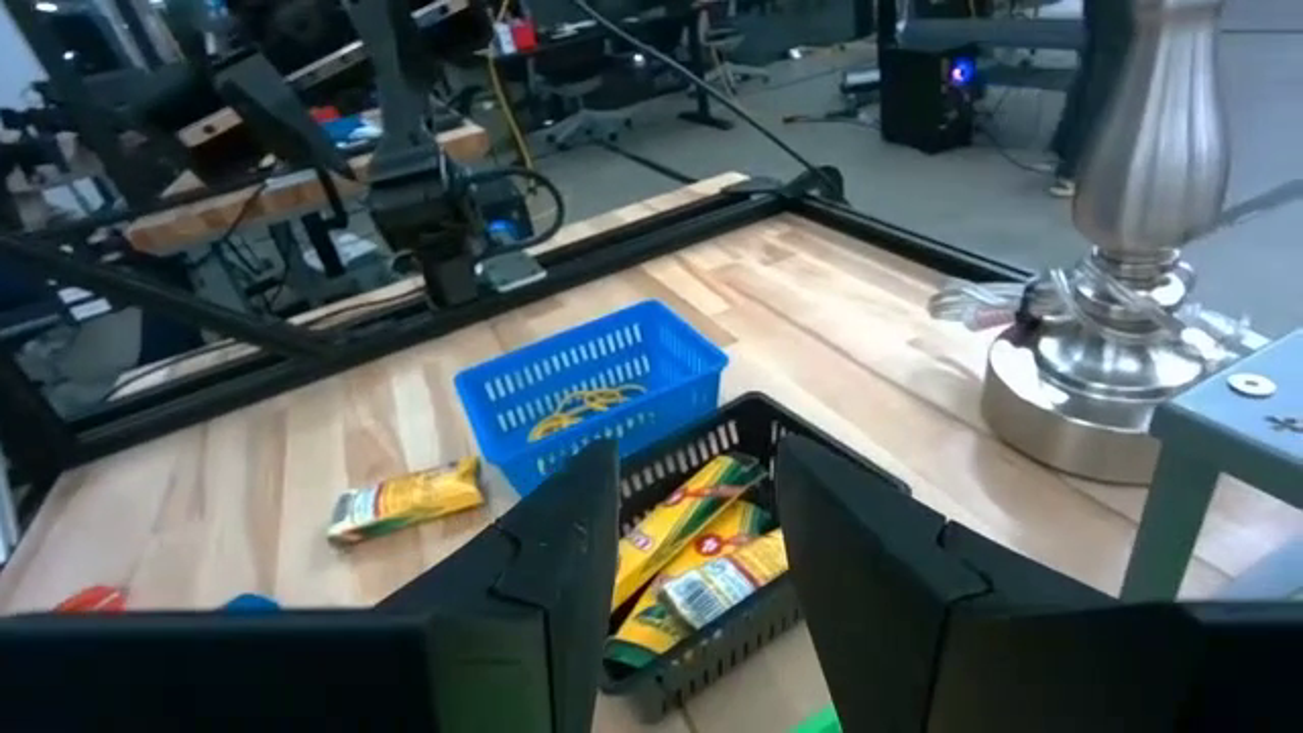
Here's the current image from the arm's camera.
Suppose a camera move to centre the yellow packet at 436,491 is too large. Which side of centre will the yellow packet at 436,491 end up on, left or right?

Right.

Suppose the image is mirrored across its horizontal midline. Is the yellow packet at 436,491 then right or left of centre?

Left.

